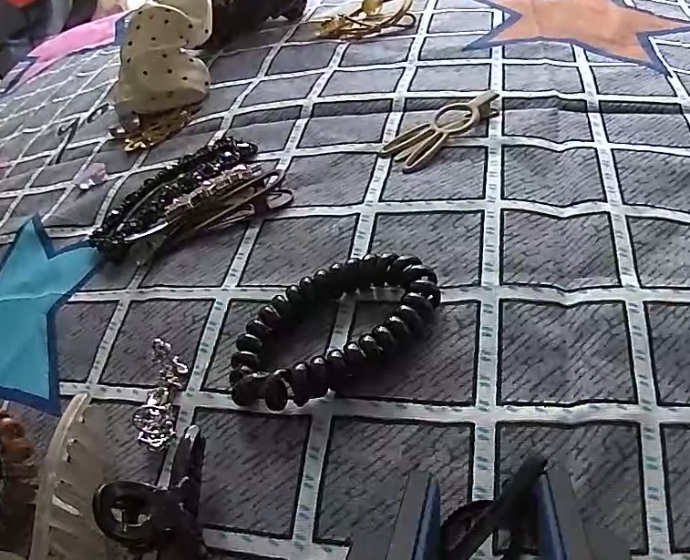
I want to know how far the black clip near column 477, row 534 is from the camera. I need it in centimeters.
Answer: About 11.3cm
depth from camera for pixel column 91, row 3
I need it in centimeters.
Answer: About 160.1cm
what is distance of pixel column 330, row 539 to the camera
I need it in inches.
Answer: About 4.9in
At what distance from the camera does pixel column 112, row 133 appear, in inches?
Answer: About 11.8in
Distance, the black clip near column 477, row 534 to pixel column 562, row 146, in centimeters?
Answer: About 15.5cm
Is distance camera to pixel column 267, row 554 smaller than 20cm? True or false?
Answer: True
